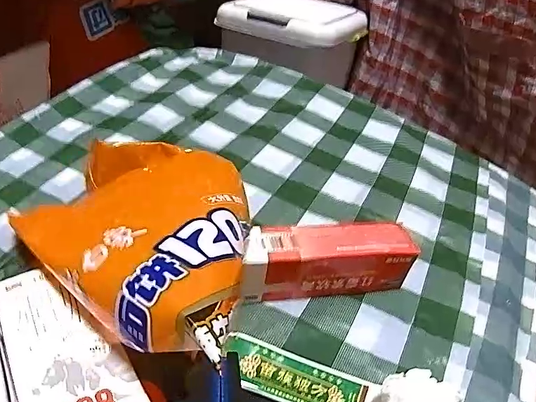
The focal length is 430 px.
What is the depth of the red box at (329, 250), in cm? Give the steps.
Real size ≈ 4.1 cm
Edge pixels: (328, 224), (331, 296)
Size in pixels = √((331 - 328)² + (296 - 224)²) = 72 px
Distance from the camera = focal length × real size / size in pixels = 430 × 4.1 / 72 = 24.5 cm
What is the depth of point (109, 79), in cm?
41.6
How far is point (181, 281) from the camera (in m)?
0.138
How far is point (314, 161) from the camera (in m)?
0.339
